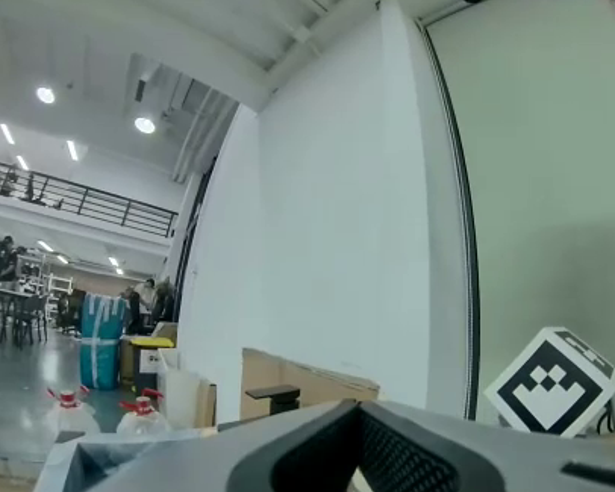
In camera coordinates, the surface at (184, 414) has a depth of 104.0 cm.
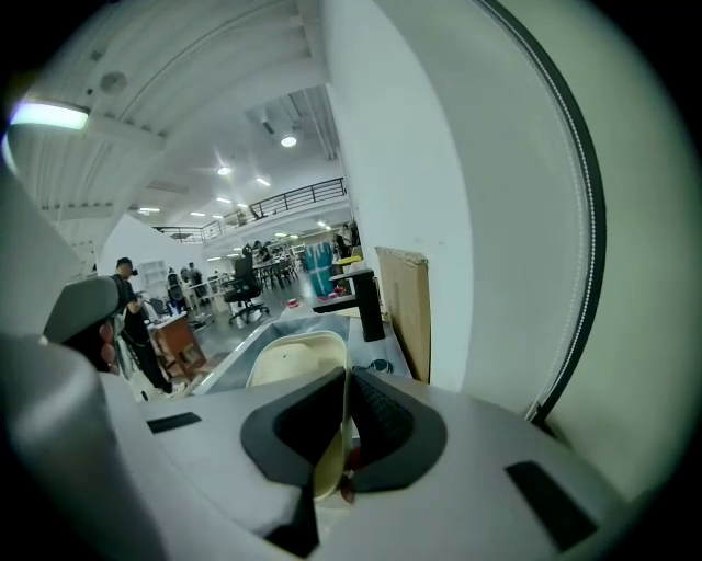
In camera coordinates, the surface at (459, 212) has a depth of 11.4 cm.
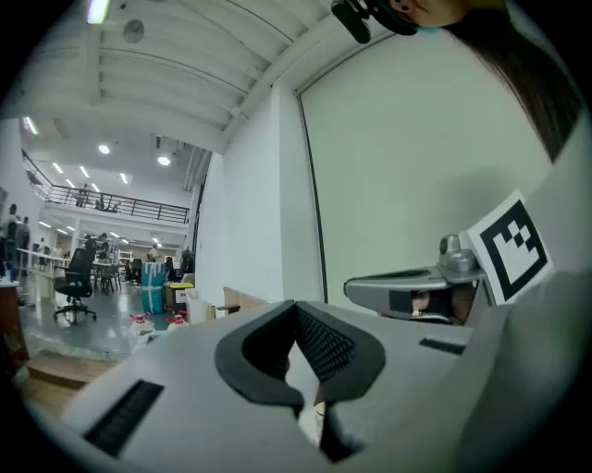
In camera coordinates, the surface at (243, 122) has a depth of 136.2 cm.
